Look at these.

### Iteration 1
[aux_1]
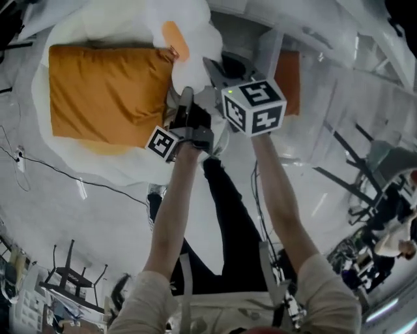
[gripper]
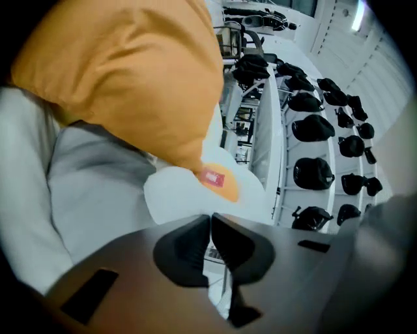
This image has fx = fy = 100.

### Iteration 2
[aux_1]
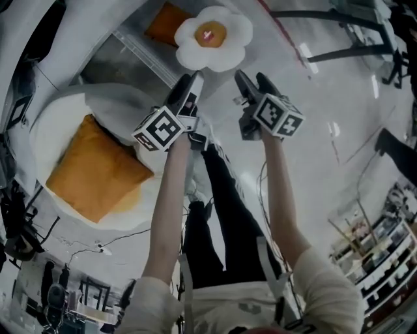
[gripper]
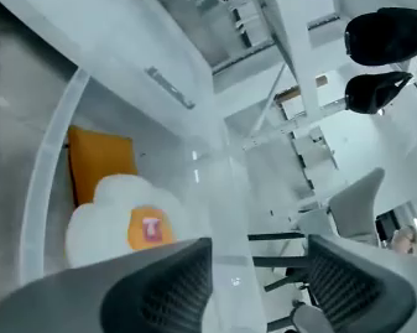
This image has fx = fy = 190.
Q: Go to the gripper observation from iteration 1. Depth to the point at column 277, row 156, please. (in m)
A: 0.391 m
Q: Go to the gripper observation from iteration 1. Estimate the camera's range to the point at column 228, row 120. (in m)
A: 1.000 m
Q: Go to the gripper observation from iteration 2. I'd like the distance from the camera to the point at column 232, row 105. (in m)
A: 1.145 m
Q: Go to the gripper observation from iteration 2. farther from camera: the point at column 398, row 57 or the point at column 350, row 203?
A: The point at column 350, row 203
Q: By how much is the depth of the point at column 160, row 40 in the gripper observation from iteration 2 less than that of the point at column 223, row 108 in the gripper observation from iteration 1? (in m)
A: 0.252 m
